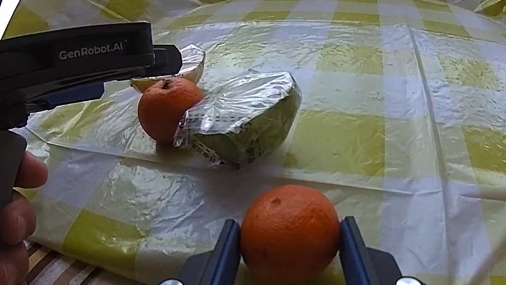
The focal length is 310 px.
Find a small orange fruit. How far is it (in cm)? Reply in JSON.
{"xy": [290, 229], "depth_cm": 10.1}
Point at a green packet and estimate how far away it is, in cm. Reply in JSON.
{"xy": [245, 118], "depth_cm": 14.2}
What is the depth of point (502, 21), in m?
0.350
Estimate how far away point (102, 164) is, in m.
0.188
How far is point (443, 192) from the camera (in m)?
0.151
